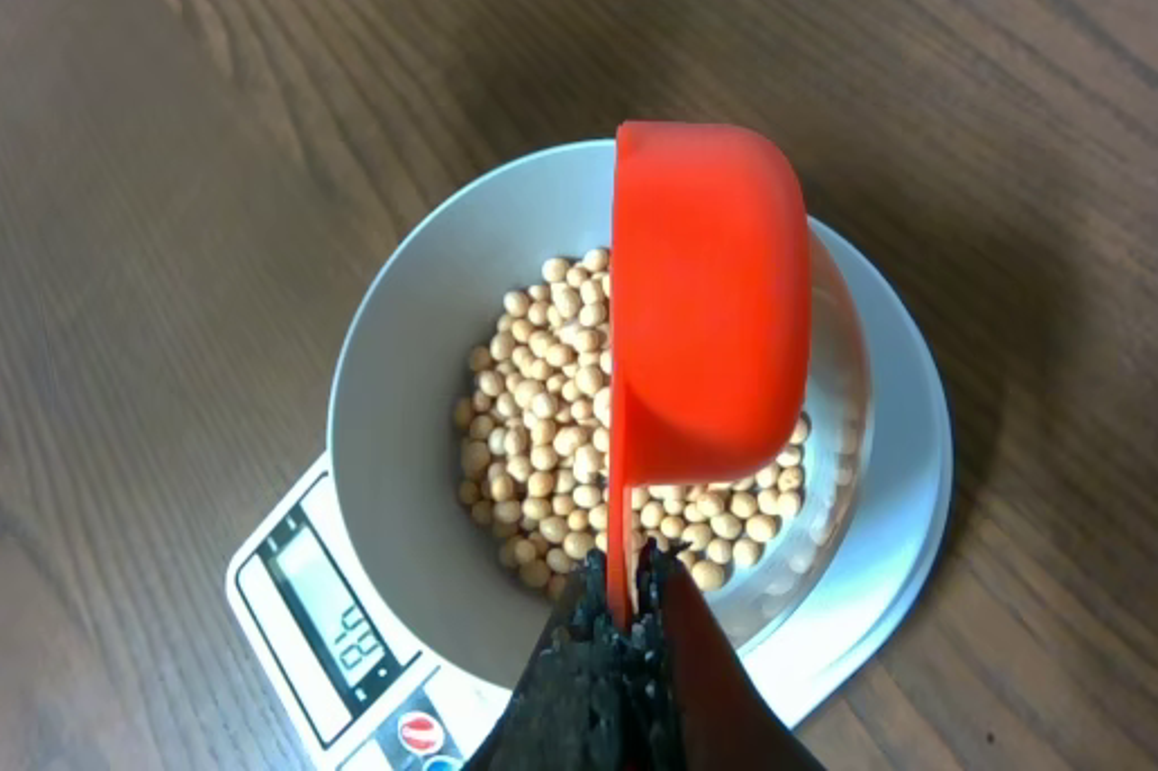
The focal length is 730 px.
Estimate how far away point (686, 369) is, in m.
0.10
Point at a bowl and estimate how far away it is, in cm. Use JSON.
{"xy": [527, 216], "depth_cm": 18.3}
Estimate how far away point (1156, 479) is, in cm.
18.9
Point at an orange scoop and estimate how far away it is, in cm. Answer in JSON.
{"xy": [711, 223], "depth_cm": 9.8}
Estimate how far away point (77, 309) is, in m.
0.33
